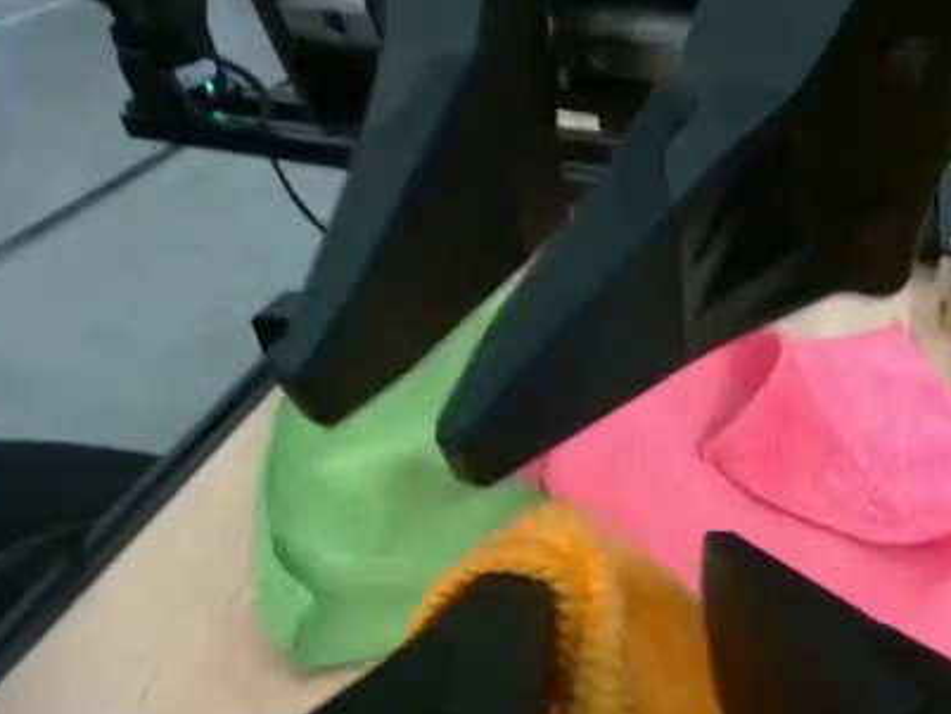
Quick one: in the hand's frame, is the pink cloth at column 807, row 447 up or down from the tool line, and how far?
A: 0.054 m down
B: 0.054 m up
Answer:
A
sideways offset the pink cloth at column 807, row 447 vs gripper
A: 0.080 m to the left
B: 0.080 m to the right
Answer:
B
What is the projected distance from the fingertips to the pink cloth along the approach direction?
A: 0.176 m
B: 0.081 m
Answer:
A
